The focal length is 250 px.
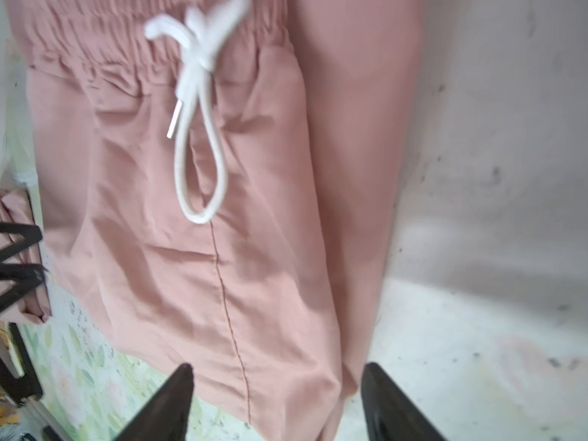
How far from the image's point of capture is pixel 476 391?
119 mm

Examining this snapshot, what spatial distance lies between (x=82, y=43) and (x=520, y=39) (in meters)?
0.188

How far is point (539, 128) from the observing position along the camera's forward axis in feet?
0.332

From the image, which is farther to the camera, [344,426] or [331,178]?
[344,426]

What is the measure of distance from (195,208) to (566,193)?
0.486ft

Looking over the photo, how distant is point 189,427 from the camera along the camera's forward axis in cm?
23.2

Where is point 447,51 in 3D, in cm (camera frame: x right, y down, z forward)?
(6.3, -6.5, 11.1)

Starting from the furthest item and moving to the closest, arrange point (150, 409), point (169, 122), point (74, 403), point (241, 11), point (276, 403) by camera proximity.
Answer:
point (74, 403) > point (276, 403) > point (169, 122) > point (241, 11) > point (150, 409)

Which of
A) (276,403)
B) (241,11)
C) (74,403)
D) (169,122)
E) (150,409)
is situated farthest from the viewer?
(74,403)

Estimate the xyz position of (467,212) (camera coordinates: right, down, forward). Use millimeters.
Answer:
(74, -3, 114)

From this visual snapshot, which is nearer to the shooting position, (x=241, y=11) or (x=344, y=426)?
(x=241, y=11)

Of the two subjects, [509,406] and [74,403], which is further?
[74,403]

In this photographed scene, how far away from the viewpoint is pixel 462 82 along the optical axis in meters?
0.110

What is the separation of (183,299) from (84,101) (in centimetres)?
12.3

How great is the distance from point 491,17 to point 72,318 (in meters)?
0.500

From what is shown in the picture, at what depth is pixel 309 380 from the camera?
0.129 meters

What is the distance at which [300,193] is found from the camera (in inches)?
4.20

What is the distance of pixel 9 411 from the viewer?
21.09 inches

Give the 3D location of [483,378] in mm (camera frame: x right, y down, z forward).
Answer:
(86, 67, 117)

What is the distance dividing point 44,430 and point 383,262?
709 millimetres

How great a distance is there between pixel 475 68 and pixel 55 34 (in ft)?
0.643

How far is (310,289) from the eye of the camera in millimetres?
114

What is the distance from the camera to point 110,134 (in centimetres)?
12.6
